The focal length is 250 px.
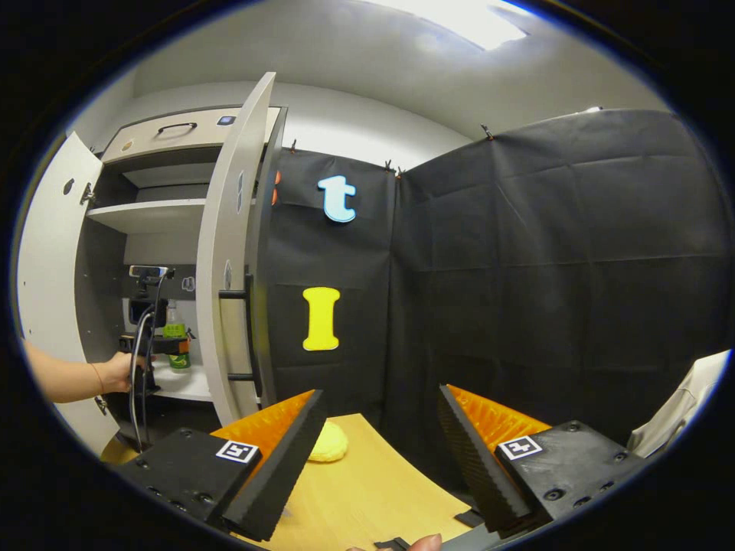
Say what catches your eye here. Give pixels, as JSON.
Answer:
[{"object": "bottle", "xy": [177, 330]}, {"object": "wooden table", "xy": [375, 489]}]

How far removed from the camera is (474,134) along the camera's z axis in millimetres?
2497

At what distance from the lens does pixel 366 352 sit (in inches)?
45.68

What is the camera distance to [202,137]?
0.36 m

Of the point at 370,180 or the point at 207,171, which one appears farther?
the point at 370,180

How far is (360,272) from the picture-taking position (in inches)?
46.52

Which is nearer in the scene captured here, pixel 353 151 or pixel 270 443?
pixel 270 443

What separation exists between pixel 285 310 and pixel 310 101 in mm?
1733

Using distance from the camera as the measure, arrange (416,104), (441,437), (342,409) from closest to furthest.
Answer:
(441,437), (342,409), (416,104)

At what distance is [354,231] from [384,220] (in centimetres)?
20.1

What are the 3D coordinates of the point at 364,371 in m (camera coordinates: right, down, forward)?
(-0.021, 0.550, 1.148)

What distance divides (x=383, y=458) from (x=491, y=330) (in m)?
0.61

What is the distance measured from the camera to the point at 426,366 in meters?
0.99

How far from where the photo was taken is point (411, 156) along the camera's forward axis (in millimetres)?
1662

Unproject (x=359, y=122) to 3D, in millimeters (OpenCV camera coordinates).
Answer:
(-75, -1332, 1529)

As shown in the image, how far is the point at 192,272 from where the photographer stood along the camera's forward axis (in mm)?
617

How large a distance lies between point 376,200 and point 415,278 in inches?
20.80

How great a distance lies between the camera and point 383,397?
1189 mm
